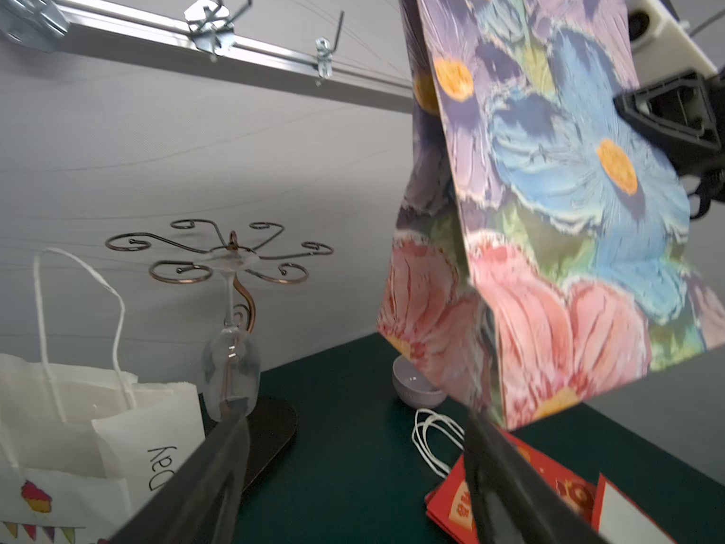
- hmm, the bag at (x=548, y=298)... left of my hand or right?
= right
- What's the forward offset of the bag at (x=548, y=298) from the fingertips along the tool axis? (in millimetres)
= 58
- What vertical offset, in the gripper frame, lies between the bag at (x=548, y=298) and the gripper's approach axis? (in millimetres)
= up by 4
